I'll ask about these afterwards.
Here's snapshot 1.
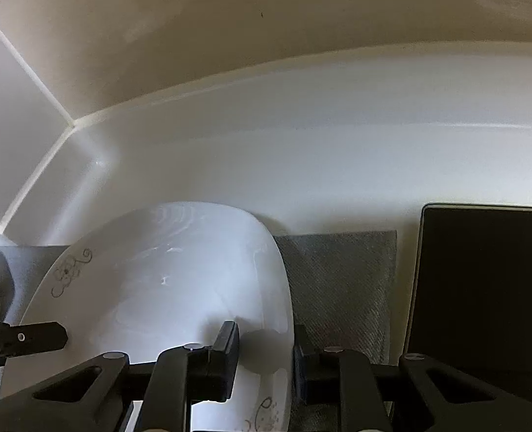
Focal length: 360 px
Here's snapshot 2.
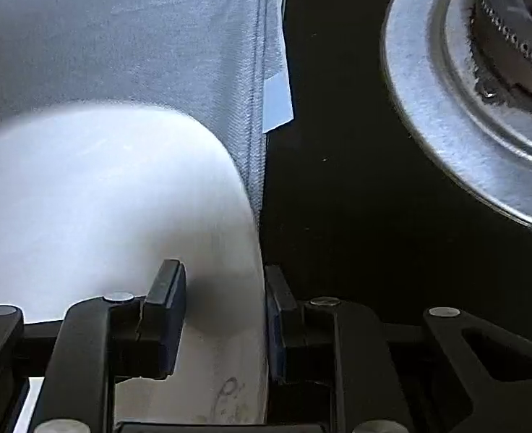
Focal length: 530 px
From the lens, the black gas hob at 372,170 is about nine inches away.
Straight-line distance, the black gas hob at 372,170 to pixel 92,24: eight inches.
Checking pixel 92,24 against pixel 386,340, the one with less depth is pixel 386,340.
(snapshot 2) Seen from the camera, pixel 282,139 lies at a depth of nine inches.
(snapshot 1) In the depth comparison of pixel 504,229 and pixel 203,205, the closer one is pixel 504,229.
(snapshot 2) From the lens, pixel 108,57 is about eleven inches away.
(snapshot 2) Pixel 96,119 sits eight inches from the camera.
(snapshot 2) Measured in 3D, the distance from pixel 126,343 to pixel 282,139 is six inches.
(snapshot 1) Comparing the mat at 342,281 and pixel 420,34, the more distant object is pixel 420,34.
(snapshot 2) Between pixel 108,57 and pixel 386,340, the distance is ten inches.
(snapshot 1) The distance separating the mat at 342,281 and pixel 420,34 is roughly six inches.
